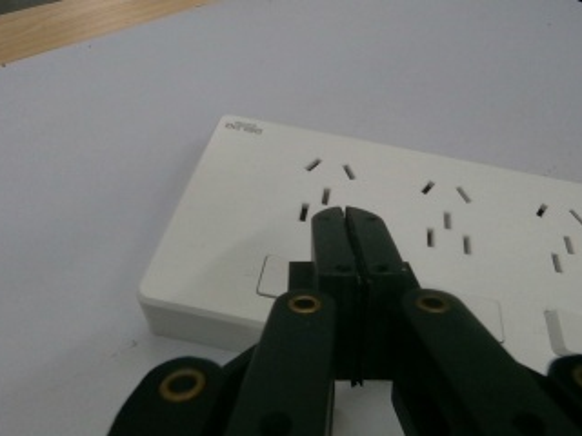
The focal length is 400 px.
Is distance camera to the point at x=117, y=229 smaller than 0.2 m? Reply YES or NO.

YES

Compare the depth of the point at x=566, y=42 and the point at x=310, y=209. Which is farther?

the point at x=566, y=42

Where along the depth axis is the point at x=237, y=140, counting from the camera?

0.154 m

